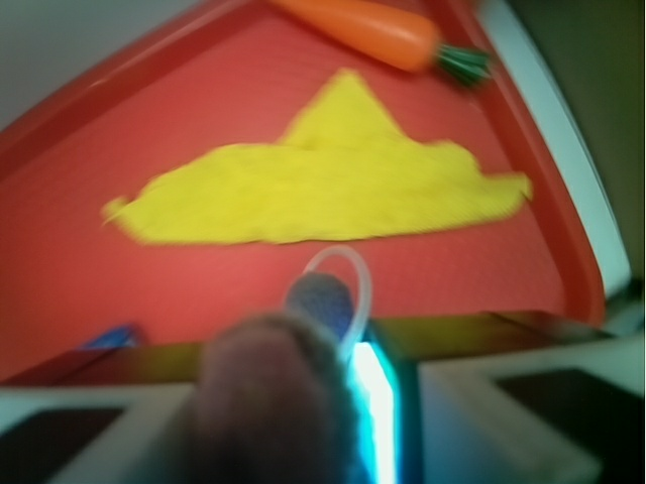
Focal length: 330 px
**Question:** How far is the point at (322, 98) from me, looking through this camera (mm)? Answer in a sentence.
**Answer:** Measured from the camera, the point at (322, 98) is 191 millimetres away.

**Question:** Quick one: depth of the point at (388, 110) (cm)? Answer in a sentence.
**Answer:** The range from the camera to the point at (388, 110) is 19.6 centimetres.

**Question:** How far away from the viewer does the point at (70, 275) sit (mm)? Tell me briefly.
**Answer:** The depth of the point at (70, 275) is 199 millimetres.

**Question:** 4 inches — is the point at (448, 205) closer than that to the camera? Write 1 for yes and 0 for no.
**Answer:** 0

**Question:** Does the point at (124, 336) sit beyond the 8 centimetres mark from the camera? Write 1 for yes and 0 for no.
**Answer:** 1

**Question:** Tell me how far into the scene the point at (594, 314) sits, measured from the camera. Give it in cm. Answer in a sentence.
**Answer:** The camera sees the point at (594, 314) at a depth of 20.0 centimetres.

